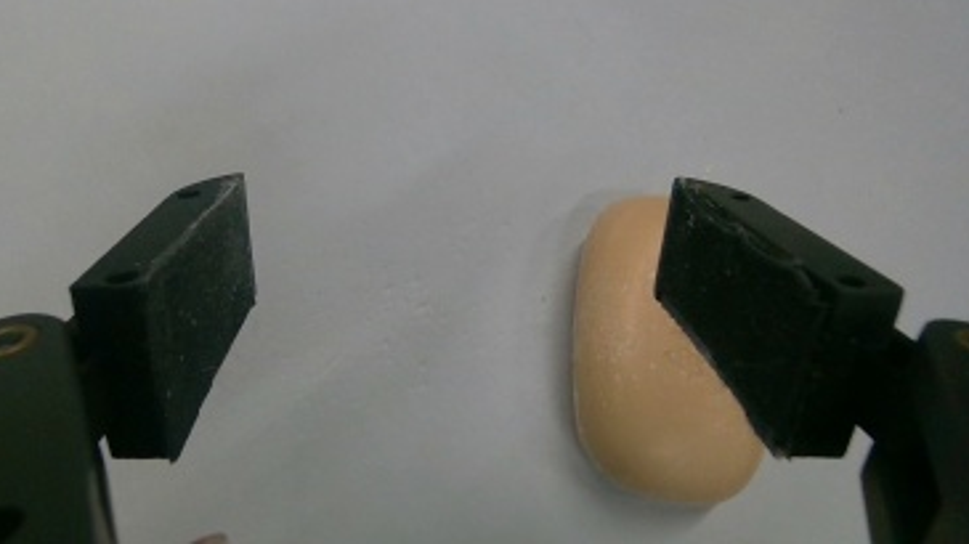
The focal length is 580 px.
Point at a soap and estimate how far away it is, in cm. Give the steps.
Position in the image: (667, 436)
Opposite edges: (589, 231), (692, 501)
Apparent size = √((692 − 589)² + (501 − 231)²) = 289 px
Physical size ≈ 8.2 cm
Distance = focal length × physical size / apparent size = 580 × 8.2 / 289 = 16.5 cm
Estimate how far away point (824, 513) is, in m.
0.177
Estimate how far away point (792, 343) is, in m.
0.074
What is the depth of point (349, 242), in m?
0.193
